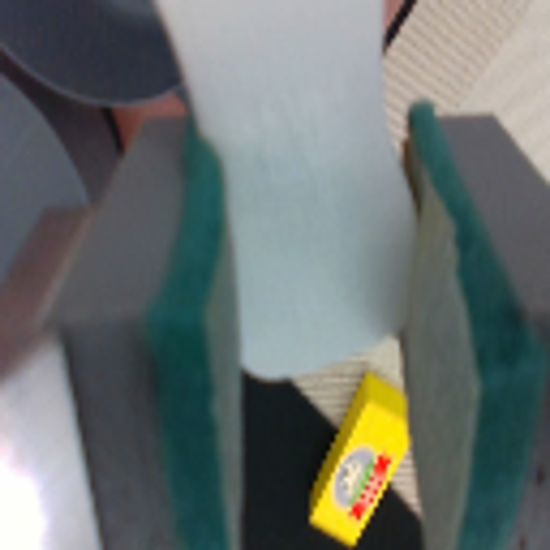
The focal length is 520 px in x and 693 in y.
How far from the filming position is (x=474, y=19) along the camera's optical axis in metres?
0.267

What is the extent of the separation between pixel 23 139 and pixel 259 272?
218 millimetres

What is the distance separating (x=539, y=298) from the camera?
5.1 centimetres

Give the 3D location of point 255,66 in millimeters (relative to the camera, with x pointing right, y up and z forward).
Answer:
(-2, 20, 66)

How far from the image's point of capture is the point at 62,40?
224 mm

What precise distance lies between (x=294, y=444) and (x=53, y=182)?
20.7 centimetres

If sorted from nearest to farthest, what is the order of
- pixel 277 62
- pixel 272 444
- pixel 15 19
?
1. pixel 277 62
2. pixel 15 19
3. pixel 272 444

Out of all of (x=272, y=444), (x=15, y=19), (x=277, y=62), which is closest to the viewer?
(x=277, y=62)

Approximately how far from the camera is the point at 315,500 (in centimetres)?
38.1

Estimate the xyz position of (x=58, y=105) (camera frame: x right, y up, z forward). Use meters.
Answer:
(-0.096, 0.058, 0.234)

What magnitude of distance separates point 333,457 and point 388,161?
31.6 centimetres

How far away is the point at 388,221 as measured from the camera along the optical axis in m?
0.073

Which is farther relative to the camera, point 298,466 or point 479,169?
point 298,466

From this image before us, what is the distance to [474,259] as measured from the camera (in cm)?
5.6

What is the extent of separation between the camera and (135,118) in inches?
10.15

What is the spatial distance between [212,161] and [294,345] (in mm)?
23

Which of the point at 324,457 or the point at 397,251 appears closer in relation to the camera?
the point at 397,251

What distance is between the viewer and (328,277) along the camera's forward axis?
2.94 inches

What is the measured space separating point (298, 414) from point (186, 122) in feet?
0.968

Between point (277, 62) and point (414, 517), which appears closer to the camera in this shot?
point (277, 62)

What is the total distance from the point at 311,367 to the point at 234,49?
36mm

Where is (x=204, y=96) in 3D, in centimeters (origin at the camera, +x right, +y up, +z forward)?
(-0.9, 1.8, 6.9)

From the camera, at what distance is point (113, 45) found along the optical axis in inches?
9.13
